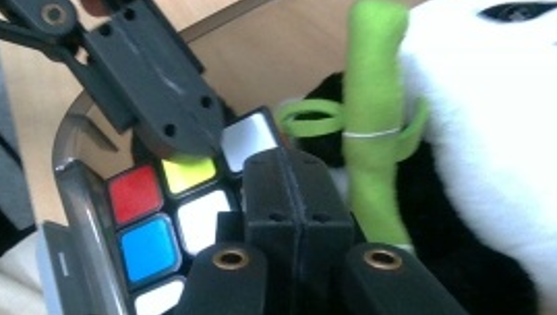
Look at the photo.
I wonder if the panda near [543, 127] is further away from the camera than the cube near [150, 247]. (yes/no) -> Yes.
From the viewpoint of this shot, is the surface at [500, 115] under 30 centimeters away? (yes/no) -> Yes.
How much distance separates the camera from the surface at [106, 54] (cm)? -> Roughly 10.3 centimeters.
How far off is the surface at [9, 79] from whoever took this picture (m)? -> Roughly 0.374 meters.
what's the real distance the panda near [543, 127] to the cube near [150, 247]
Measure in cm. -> Roughly 11.7 centimeters.
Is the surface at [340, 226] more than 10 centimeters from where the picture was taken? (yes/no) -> No.
